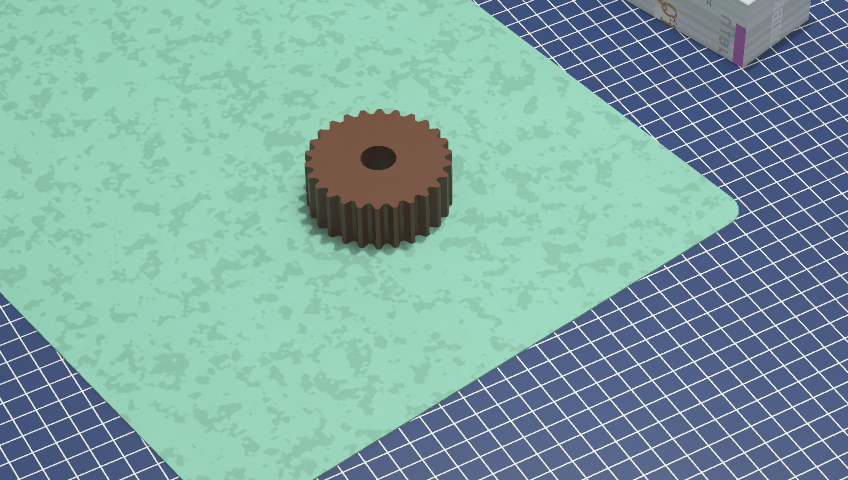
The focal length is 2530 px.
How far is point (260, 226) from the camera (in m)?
1.050
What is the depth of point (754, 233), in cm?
104.4
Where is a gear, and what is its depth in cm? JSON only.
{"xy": [378, 178], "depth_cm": 103.6}
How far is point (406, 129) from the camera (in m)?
1.058
